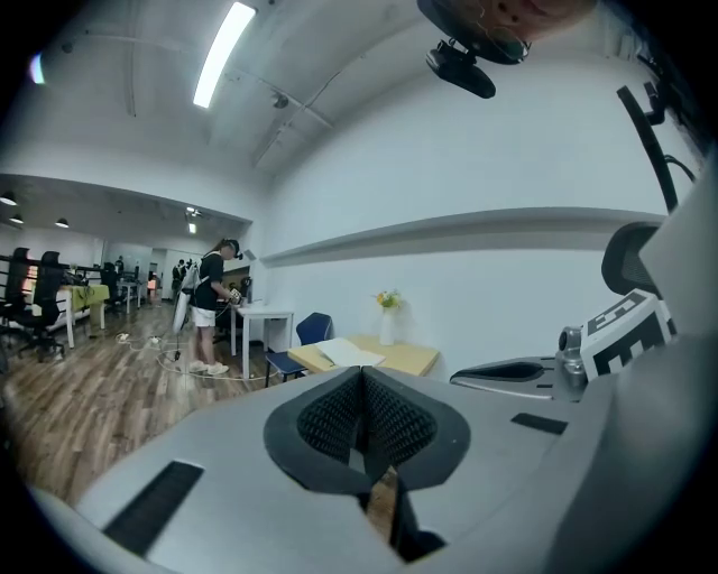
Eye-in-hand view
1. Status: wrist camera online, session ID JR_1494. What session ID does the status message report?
The session ID is JR_1494.
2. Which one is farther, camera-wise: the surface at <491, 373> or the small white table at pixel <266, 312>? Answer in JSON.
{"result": "small white table at pixel <266, 312>"}
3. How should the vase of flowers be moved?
Gently, keeping it upright
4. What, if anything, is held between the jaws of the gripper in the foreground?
Nothing
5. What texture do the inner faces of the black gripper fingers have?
A grid-like, bumpy texture
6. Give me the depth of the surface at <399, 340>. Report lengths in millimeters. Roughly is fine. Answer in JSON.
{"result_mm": 1115}
